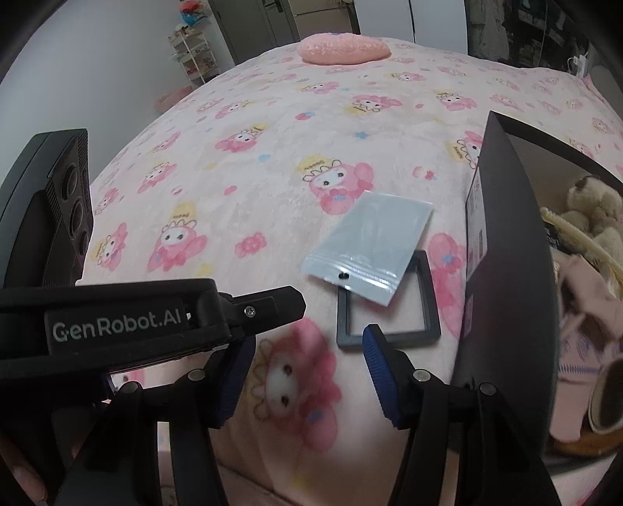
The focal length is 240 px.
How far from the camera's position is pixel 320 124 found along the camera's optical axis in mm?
314

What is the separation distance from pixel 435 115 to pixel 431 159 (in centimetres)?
12.5

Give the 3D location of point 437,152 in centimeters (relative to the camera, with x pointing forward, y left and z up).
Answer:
(23.4, -15.5, 13.6)

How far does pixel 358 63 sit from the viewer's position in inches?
19.29

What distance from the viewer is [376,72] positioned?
1.366 ft

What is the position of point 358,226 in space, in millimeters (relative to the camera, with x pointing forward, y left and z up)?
(192, -41, 33)

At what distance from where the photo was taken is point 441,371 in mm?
133

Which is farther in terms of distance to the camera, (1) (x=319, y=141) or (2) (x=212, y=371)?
(1) (x=319, y=141)

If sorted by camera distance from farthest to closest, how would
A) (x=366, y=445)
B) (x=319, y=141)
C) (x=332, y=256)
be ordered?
(x=319, y=141), (x=332, y=256), (x=366, y=445)

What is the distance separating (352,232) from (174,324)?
15.1 cm

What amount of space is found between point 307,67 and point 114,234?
67.0 cm

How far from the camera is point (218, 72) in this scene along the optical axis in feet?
5.61

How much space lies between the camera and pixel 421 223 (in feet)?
0.61

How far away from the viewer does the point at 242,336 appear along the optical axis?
94 millimetres

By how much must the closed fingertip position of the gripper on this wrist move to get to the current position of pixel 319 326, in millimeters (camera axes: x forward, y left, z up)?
(39, -7, -7)

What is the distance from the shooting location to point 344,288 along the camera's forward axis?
6.62 inches

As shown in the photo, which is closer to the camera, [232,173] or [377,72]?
[232,173]

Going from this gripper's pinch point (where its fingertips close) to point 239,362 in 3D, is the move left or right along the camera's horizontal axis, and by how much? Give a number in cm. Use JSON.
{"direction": "left", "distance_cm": 2.9}

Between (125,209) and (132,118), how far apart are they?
6.209ft

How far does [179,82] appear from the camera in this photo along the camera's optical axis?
4.968 feet

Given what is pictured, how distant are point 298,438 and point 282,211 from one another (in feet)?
0.66

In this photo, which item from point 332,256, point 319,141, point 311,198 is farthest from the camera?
point 319,141

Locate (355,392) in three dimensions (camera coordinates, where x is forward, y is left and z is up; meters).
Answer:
(0.141, -0.031, -0.083)

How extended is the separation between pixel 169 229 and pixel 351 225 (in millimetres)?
219

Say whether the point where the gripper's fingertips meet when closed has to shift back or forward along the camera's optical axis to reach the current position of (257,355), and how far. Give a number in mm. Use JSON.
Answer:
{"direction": "forward", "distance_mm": 35}

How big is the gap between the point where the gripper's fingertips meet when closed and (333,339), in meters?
0.04

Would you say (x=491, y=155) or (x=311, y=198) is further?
(x=311, y=198)
